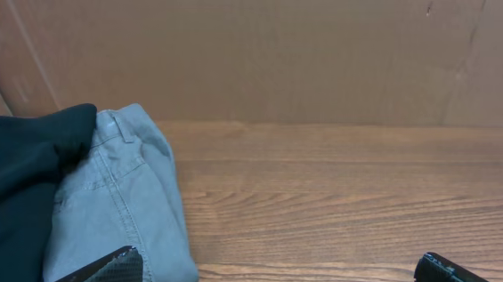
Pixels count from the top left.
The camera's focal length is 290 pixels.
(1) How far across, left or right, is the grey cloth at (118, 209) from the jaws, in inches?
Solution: 5.8 inches left.
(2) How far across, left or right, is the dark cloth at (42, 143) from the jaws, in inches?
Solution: 8.5 inches left.
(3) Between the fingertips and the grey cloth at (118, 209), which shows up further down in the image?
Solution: The fingertips.
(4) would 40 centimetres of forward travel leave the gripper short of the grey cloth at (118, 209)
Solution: No.
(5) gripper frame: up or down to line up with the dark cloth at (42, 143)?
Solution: Down.
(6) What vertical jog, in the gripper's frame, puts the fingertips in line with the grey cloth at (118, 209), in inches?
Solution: 3.3 inches down.
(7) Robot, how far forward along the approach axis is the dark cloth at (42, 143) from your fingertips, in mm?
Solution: ~169 millimetres.
